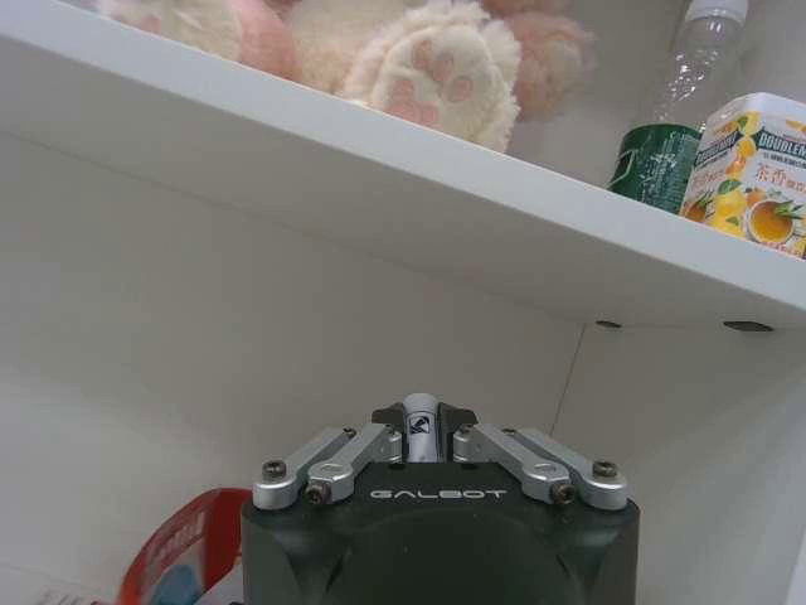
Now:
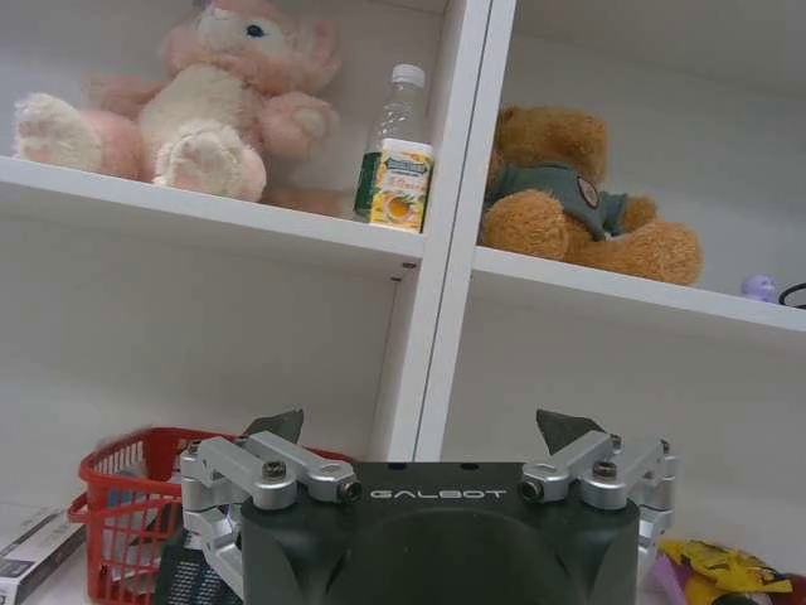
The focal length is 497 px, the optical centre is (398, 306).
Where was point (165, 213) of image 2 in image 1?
[369, 168]
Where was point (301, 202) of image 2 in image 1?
hidden
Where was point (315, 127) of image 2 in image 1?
[564, 72]
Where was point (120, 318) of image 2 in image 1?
[191, 320]
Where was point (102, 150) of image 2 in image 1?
[241, 47]
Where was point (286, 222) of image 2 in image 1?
[615, 220]
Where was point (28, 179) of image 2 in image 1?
[117, 60]
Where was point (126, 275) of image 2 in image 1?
[208, 260]
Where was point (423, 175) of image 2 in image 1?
out of view
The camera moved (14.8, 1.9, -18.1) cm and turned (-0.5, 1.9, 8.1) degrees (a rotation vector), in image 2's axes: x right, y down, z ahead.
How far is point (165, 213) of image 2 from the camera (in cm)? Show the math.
Same point in image 1: (369, 168)
Lens distortion: small
Corrected for the turn = (369, 168) rotated by (0.5, -1.9, -8.1) degrees = (333, 170)
Disparity in x = 333 - 165 = 168 px
Pixels from centre = 333 - 398 = -65 px
Depth = (focal length * move right - pixels from centre * move ahead) / disparity = (497 * 14.8 - (-65) * (-18.1)) / 168 = (7355.6 - 1176.5) / 168 = 6179.1 / 168 = 36.8 cm
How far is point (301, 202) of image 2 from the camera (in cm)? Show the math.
Same point in image 1: hidden, so can't triangulate
Estimated depth: about 54.5 cm
